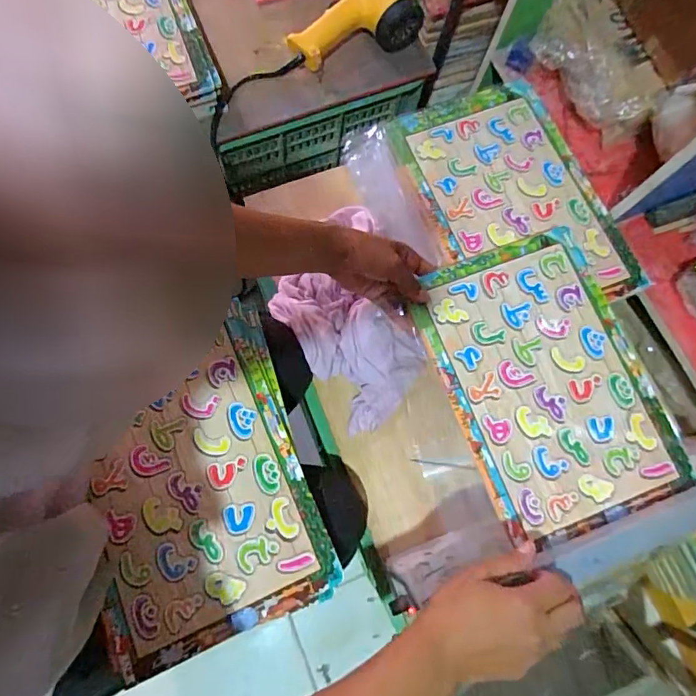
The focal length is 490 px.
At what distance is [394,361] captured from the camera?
0.590 metres

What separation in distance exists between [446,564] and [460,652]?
13.3 centimetres

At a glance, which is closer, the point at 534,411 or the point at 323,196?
the point at 534,411

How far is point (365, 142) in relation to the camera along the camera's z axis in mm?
651

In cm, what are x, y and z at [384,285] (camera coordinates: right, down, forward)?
(3.9, -7.0, 53.9)

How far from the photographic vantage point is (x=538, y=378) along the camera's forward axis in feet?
1.744

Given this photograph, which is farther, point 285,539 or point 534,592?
point 285,539

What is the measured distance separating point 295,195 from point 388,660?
55.4cm

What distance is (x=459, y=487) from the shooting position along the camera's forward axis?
1.950ft

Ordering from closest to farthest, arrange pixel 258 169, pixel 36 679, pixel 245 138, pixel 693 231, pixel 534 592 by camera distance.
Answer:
pixel 36 679 → pixel 534 592 → pixel 693 231 → pixel 245 138 → pixel 258 169

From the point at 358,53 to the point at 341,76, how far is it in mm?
44

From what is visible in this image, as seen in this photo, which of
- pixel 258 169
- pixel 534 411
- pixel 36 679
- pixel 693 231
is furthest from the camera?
pixel 258 169

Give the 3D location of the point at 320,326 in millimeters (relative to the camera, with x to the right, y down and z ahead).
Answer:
(-32, -25, 556)

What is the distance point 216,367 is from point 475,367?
0.271 m

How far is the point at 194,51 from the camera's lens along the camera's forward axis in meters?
0.637

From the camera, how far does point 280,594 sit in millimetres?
449

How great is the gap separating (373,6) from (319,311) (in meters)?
0.468

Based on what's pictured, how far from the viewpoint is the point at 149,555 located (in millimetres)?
438

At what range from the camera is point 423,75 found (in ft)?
2.470

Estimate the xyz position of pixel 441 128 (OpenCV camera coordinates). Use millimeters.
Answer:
(120, -284, 630)

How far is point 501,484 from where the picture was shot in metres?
0.506

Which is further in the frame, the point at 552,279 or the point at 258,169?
the point at 258,169

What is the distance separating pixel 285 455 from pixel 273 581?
11.2cm
